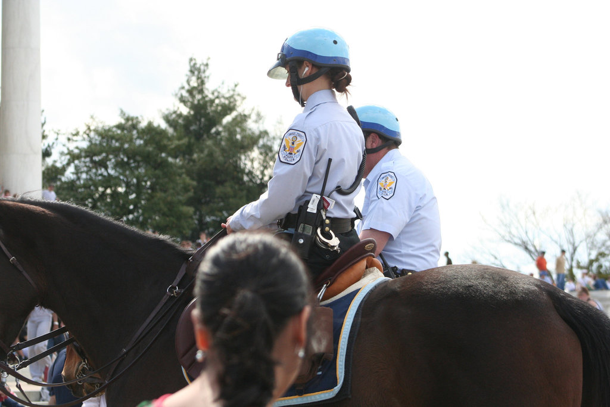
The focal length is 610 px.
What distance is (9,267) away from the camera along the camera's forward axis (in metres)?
3.76

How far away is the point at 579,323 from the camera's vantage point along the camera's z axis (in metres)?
3.00

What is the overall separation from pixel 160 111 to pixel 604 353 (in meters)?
52.7

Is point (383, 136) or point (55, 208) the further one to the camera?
point (383, 136)

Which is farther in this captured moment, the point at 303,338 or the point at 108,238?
the point at 108,238

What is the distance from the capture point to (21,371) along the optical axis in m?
12.7

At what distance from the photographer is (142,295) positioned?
3723mm

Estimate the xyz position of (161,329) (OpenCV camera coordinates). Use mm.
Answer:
(-830, 725, 3527)

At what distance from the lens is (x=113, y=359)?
358 centimetres

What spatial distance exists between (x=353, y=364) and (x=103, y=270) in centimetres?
170

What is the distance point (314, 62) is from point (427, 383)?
198 centimetres

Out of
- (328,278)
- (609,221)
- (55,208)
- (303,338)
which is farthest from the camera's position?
(609,221)

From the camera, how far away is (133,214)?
144ft

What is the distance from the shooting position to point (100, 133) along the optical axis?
4484cm

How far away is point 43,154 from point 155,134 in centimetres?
804

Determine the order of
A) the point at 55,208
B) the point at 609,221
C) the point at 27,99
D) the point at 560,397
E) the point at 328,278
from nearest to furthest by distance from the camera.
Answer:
1. the point at 560,397
2. the point at 328,278
3. the point at 55,208
4. the point at 27,99
5. the point at 609,221

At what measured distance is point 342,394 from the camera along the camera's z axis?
2967 mm

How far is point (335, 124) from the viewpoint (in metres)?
3.57

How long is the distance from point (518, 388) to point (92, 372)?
7.87ft

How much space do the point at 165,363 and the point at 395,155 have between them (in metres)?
2.72

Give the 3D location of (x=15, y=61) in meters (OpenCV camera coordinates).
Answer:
(-7.84, -3.86, 16.58)

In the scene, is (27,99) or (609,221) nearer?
(27,99)

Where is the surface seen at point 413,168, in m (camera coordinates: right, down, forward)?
(0.87, -0.28, 4.90)
